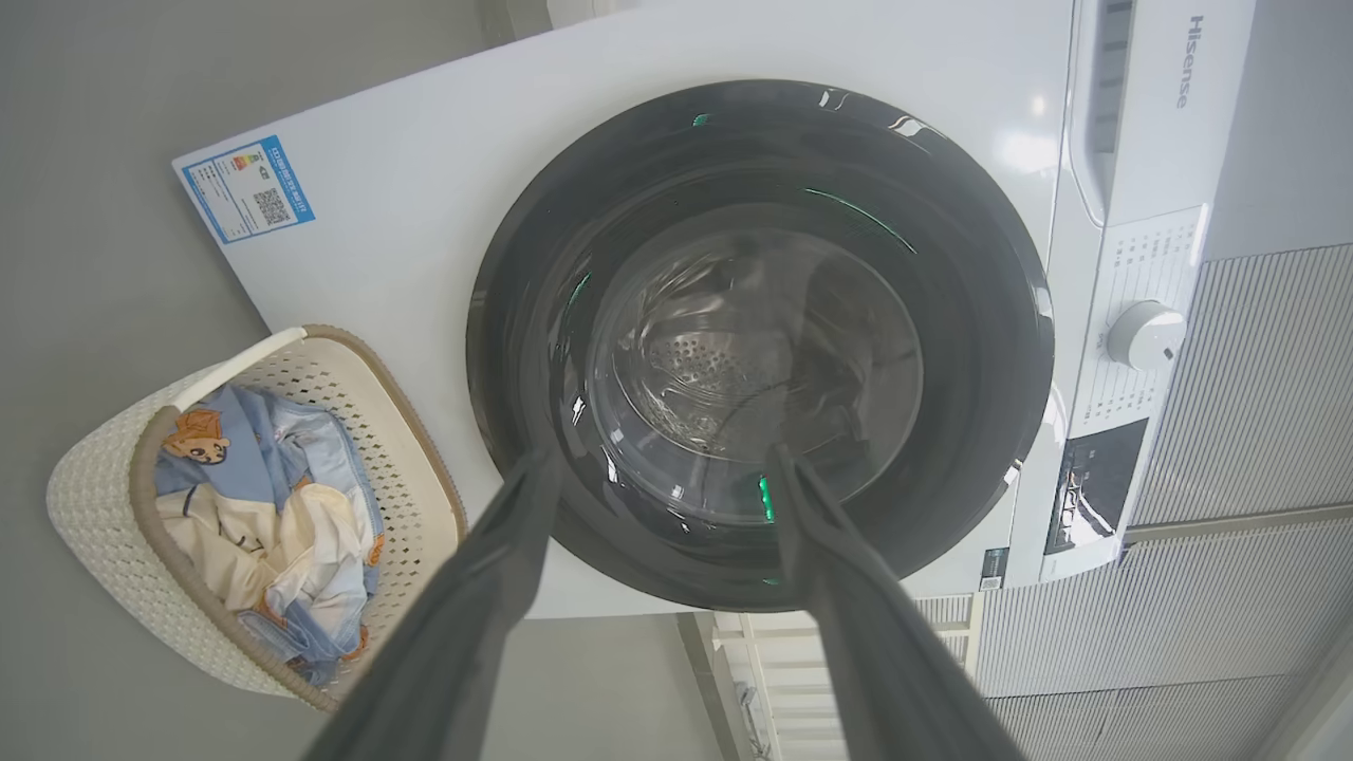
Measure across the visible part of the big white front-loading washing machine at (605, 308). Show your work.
Physical size ≈ 77.3 cm
Endpoints: (264, 318), (1189, 292)
Size in the image = √((1189 - 264)² + (318 - 292)²) = 925 px
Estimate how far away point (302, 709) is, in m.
0.469
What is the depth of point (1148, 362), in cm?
40.5
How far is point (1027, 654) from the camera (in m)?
1.657
